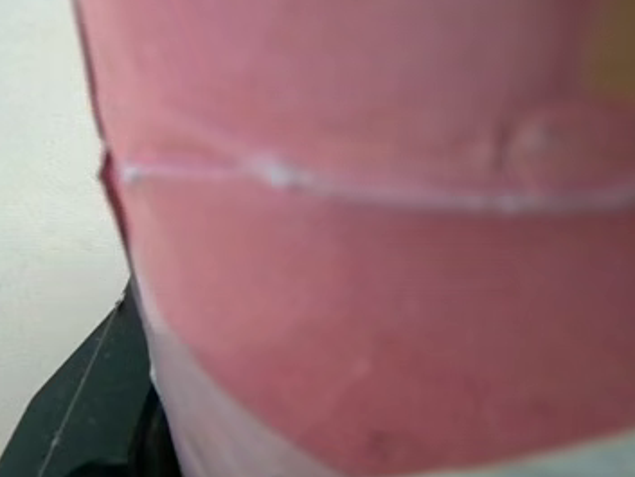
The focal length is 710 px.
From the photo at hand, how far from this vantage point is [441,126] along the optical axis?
0.358 feet

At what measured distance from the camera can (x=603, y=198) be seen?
9.7 centimetres

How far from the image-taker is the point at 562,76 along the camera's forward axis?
107 millimetres

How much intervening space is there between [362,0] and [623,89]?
44 millimetres

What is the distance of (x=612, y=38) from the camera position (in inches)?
4.17

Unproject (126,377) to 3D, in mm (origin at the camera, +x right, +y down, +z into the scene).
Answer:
(-18, 13, 72)

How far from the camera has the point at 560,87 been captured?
4.21 inches

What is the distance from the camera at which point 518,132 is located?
106 mm

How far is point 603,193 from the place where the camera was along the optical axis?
0.10 m

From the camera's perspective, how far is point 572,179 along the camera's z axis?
3.92 inches

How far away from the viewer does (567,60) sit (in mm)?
107

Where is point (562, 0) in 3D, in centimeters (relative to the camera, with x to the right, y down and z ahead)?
(3.8, -3.7, 10.5)

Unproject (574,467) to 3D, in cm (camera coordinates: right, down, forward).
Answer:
(3.0, 2.6, 8.2)
